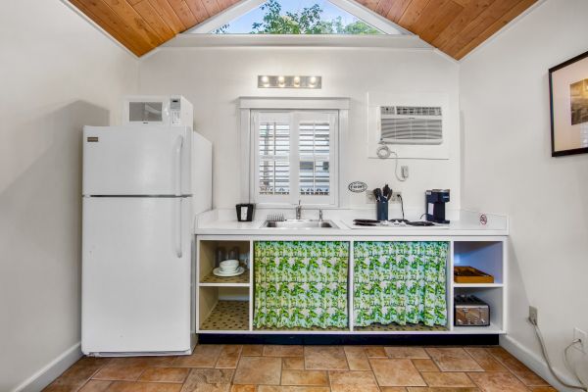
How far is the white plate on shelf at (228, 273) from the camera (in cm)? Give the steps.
Opposite edges: (212, 272), (245, 271)
Real span ≈ 26.1 cm
Span in the image = √((245 − 212)² + (272 − 271)²) = 33 px
Focal length ≈ 310 px
Distance = focal length × real span ÷ span in the image = 310 × 26.1 ÷ 33 = 245.2 cm
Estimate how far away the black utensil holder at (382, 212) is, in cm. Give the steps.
Opposite edges: (382, 200), (382, 220)
Real span ≈ 18.2 cm
Span in the image = 220 − 200 = 20 px
Distance = focal length × real span ÷ span in the image = 310 × 18.2 ÷ 20 = 282.1 cm
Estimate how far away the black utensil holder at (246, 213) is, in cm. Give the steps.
Opposite edges: (235, 211), (254, 211)
Real span ≈ 16.5 cm
Span in the image = 254 − 235 = 19 px
Distance = focal length × real span ÷ span in the image = 310 × 16.5 ÷ 19 = 269.2 cm
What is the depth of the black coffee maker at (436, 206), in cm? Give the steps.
Opposite edges: (437, 189), (437, 223)
Real span ≈ 29.9 cm
Span in the image = 223 − 189 = 34 px
Distance = focal length × real span ÷ span in the image = 310 × 29.9 ÷ 34 = 272.6 cm
